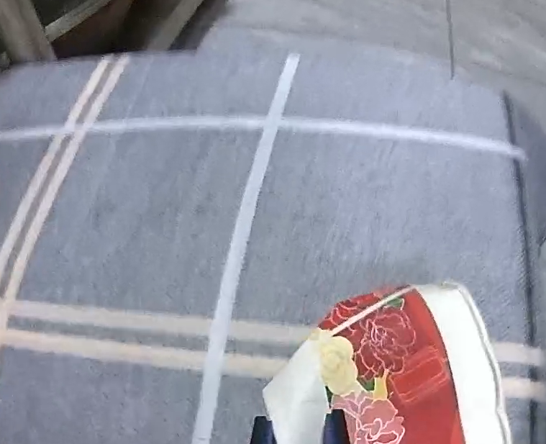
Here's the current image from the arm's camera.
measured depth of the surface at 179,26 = 57.4 centimetres
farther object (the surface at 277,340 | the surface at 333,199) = the surface at 333,199
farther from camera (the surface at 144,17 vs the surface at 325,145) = the surface at 144,17
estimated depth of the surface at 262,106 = 25.0 centimetres
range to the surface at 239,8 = 74.4 centimetres
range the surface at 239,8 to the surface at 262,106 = 59.5 centimetres
